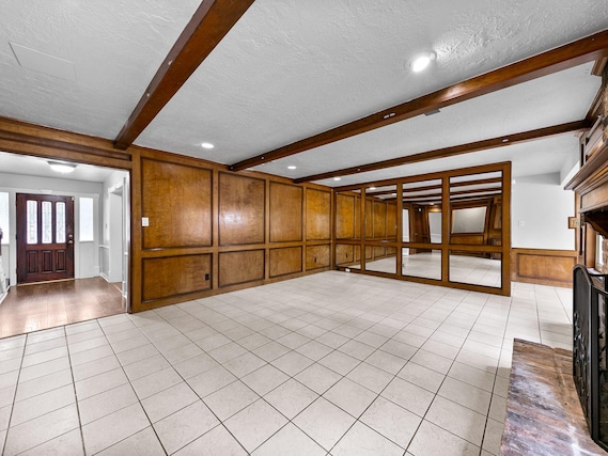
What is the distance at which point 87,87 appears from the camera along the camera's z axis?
7.14ft

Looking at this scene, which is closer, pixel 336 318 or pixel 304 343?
pixel 304 343

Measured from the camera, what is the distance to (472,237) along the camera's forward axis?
32.8 ft

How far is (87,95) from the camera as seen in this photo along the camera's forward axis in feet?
7.60

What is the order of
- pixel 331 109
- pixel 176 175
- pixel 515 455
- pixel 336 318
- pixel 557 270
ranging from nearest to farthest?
1. pixel 515 455
2. pixel 331 109
3. pixel 336 318
4. pixel 176 175
5. pixel 557 270

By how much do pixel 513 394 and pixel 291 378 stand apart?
1543 mm

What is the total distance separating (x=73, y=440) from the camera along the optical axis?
1520mm

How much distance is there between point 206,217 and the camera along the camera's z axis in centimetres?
460

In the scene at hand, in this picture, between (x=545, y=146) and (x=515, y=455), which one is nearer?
(x=515, y=455)

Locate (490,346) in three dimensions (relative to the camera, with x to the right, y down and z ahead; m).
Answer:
(2.01, 1.27, 2.63)

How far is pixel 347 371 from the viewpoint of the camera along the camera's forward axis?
2209mm

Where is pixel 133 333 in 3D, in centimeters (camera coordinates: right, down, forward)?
(-209, 129, 303)

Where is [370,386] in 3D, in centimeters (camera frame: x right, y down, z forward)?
(54, 129, 200)

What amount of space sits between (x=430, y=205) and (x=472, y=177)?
18.2 feet

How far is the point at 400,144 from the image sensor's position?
3.77m

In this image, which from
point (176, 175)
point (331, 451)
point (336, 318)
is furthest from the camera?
point (176, 175)

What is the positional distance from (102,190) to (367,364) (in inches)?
300

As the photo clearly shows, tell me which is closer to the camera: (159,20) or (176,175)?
(159,20)

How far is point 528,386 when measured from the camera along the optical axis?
158cm

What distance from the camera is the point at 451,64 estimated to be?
1836 mm

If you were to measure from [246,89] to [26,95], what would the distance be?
2.10 m

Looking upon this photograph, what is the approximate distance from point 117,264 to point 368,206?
7.32 meters

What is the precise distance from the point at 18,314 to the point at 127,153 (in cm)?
284
